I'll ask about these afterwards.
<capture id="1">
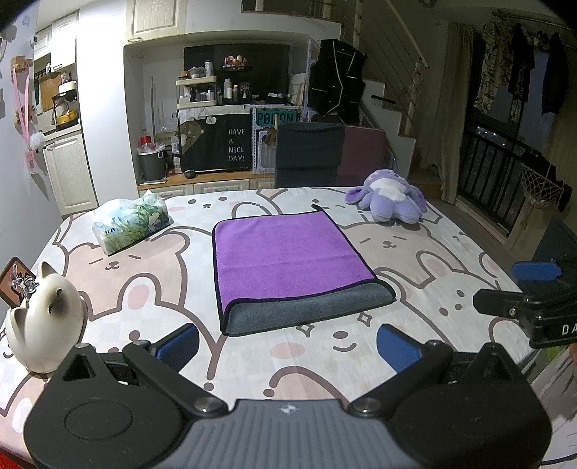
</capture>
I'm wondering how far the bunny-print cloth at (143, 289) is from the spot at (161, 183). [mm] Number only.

1956

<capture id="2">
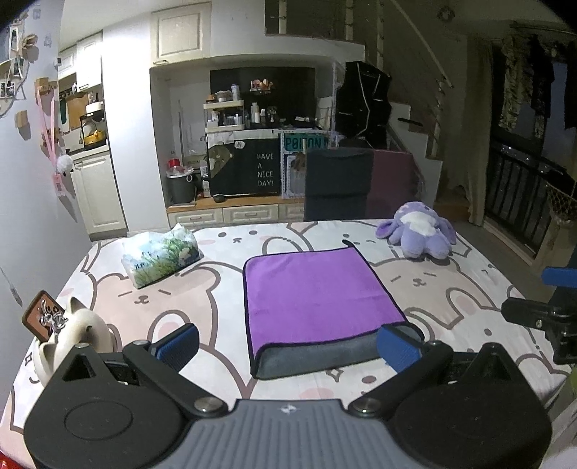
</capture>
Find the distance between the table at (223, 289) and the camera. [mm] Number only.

556

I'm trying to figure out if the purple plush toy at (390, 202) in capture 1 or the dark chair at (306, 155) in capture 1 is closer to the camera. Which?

purple plush toy

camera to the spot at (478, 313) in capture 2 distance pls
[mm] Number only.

477

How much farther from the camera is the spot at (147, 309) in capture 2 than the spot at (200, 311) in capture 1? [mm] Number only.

78

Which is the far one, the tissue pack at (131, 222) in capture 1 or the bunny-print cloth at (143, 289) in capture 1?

tissue pack

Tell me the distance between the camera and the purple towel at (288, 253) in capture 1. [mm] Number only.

548

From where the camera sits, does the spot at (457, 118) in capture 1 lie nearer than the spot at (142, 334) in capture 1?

No.

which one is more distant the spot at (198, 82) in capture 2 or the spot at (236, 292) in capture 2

spot at (198, 82) in capture 2

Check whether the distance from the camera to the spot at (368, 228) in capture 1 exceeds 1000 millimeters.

No.

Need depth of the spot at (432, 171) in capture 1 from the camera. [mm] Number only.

2876

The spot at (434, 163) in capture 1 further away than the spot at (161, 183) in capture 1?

Yes.

